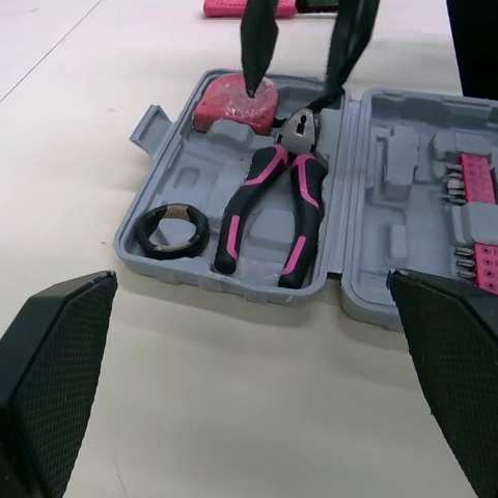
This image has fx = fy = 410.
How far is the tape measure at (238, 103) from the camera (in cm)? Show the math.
Physical size: about 5.9 cm
Edges: (199, 101), (277, 105)
Apparent size = sqrt((277 - 199)^2 + (105 - 101)^2) = 78 px
Distance = focal length * physical size / apparent size = 410 * 5.9 / 78 = 31.0 cm
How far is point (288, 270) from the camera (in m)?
0.21
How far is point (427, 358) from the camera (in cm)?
8.4
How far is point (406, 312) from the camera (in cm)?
9.3
